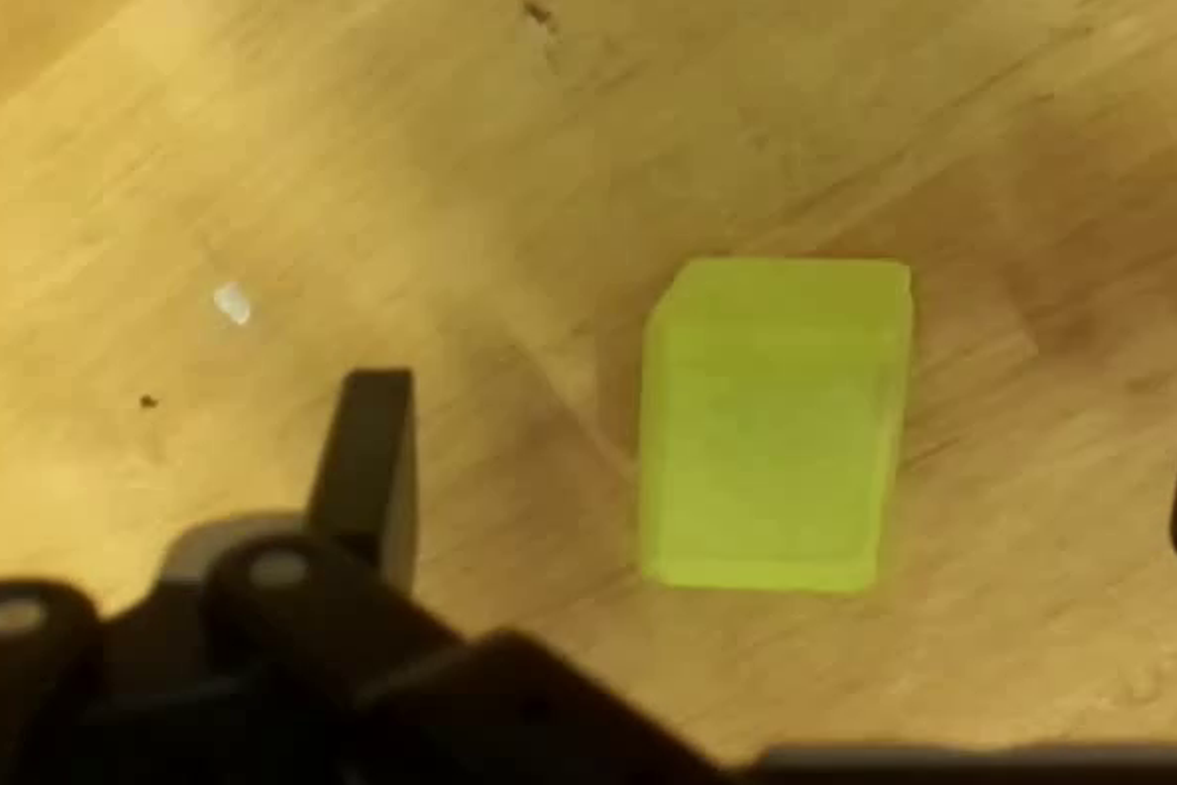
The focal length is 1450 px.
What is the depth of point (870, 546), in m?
0.168
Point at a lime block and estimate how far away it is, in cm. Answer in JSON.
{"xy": [775, 433], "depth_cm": 16.3}
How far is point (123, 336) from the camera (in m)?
0.198
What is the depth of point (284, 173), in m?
0.190
